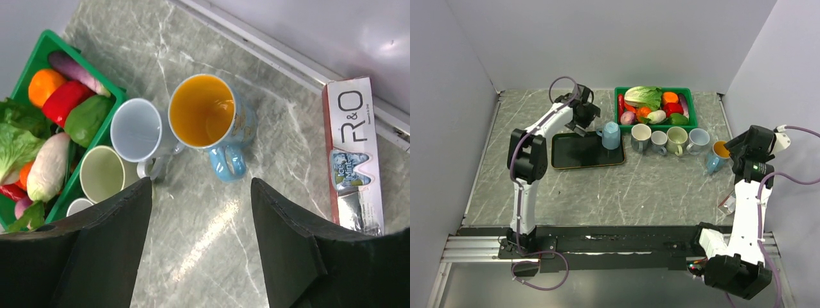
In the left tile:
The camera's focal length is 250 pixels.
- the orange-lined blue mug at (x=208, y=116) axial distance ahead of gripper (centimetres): 21.1
